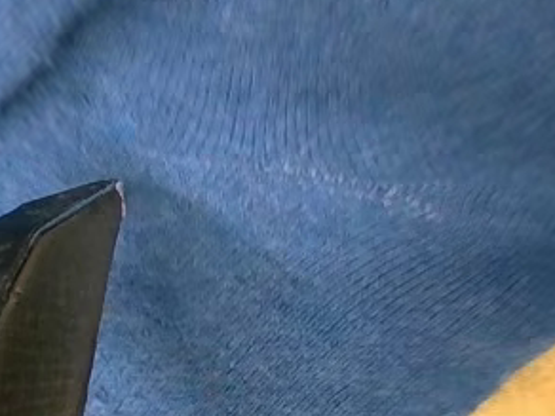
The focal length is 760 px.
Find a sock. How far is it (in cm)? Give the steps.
Position in the image: (375, 147)
Opposite edges: (38, 78), (542, 348)
Size in the image = √((542 − 38)² + (348 − 78)²) = 572 px
Real size ≈ 8.5 cm
Distance from the camera = focal length × real size / size in the image = 760 × 8.5 / 572 = 11.3 cm
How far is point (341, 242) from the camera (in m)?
0.11
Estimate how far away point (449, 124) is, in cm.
10.6
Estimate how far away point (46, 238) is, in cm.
7.8
